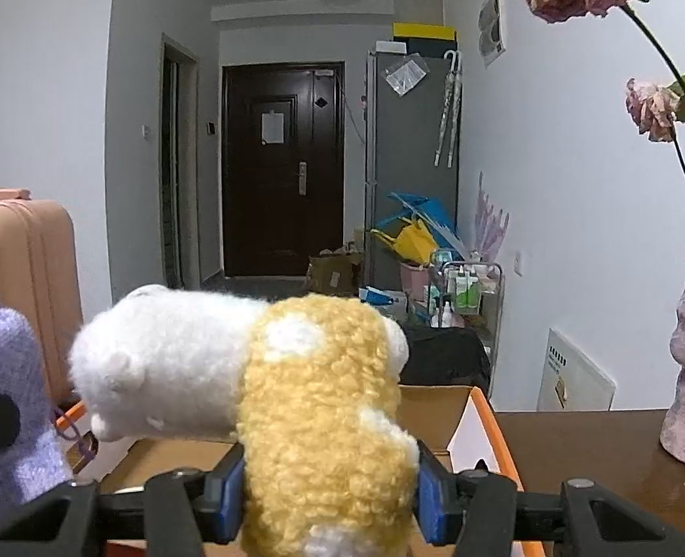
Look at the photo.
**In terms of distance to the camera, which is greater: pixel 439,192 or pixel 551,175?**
pixel 439,192

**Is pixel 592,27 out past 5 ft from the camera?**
no

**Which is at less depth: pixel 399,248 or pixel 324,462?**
pixel 324,462

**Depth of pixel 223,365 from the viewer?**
approx. 0.4 ft

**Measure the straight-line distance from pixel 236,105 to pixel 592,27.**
approx. 13.0 ft

